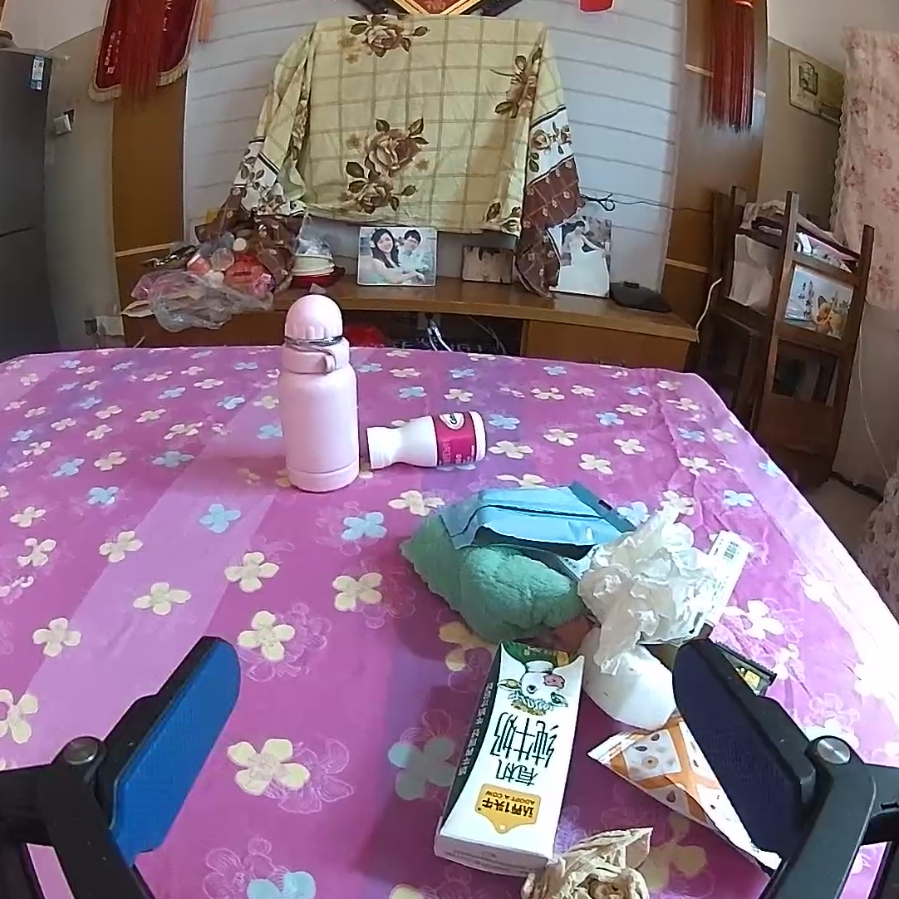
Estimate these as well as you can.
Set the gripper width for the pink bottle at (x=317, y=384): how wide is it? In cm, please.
6.6 centimetres
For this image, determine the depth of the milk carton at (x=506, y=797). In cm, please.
18.8 centimetres
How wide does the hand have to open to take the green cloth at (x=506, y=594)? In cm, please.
5.4 centimetres
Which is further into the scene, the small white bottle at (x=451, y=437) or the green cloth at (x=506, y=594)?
The small white bottle
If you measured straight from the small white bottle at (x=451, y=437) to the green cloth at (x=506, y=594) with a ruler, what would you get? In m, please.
0.211 metres
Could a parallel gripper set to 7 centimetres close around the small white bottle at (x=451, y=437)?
Yes
